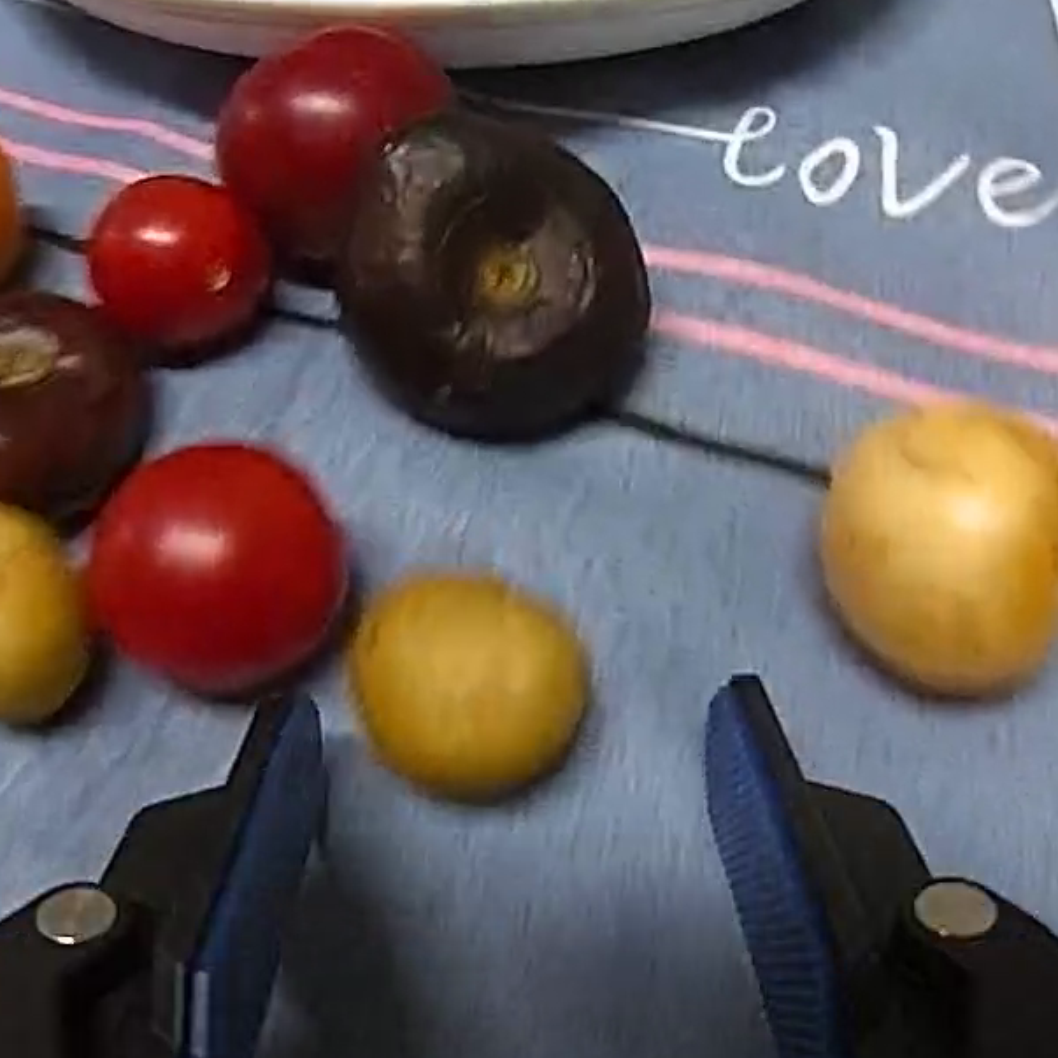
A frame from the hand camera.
(1) Does nudging the larger pale yellow fruit at (953, 544) on its right side, as the camera sees it, move it farther or closer, relative to the small yellow fruit at (469, 688)?
Solution: closer
(2) If this photo were mirrored horizontally, would the larger pale yellow fruit at (953, 544) appear to the right or left of the small yellow fruit at (469, 688)?
Solution: left
